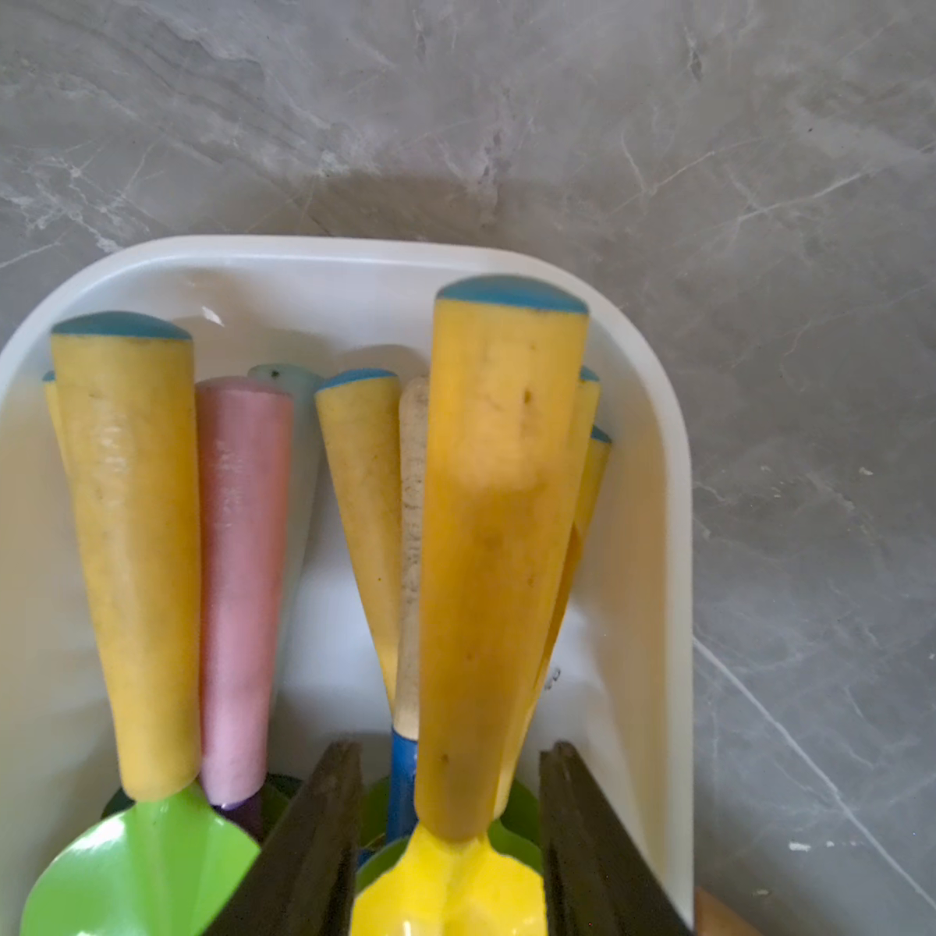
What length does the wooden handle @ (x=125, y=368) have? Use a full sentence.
Physically, the wooden handle @ (x=125, y=368) is about 10.6 centimeters in length.
